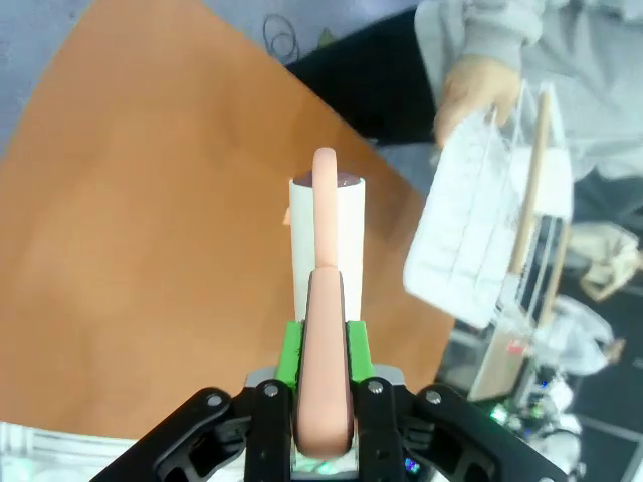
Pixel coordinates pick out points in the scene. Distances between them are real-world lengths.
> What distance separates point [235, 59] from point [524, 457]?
About 50.6 centimeters.
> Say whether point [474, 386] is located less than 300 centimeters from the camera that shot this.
Yes
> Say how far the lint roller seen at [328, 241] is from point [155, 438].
Somewhere around 10.6 centimeters.
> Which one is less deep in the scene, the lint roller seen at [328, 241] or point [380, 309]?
The lint roller seen at [328, 241].
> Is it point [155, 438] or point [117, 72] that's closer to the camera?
Should be point [155, 438].
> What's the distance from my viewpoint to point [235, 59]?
Approximately 43.8 centimeters.
